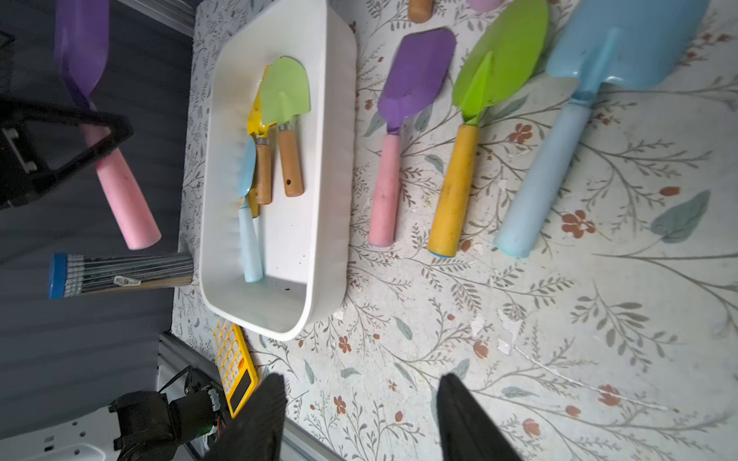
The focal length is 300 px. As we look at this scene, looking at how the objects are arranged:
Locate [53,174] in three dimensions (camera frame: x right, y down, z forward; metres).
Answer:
(-0.221, -0.036, 0.203)

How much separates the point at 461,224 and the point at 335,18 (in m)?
0.230

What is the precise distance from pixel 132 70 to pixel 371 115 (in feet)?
2.173

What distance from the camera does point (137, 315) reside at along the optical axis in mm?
669

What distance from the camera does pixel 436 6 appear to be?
28.7 cm

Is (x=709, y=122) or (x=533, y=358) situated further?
(x=533, y=358)

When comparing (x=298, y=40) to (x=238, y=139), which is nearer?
(x=298, y=40)

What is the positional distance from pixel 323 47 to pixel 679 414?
0.358 metres

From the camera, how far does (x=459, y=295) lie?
0.263 meters

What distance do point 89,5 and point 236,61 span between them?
227 mm

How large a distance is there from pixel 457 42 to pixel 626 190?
181mm

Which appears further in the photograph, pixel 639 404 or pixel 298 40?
pixel 298 40

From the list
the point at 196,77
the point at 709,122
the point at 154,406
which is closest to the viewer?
the point at 709,122

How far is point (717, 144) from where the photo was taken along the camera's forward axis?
6.82 inches

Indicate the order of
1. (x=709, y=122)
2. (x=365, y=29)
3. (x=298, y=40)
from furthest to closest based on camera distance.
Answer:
(x=298, y=40) → (x=365, y=29) → (x=709, y=122)

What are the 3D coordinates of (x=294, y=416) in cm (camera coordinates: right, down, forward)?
(-9.7, 22.4, 39.2)

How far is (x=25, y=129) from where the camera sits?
0.193 m

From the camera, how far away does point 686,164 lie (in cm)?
18.0

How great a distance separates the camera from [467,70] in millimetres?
251

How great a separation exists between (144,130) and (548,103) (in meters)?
0.800

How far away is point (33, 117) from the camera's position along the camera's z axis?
7.61 inches

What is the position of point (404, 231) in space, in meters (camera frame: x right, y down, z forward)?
(0.035, 0.000, 0.300)

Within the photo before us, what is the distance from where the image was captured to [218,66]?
1.375ft
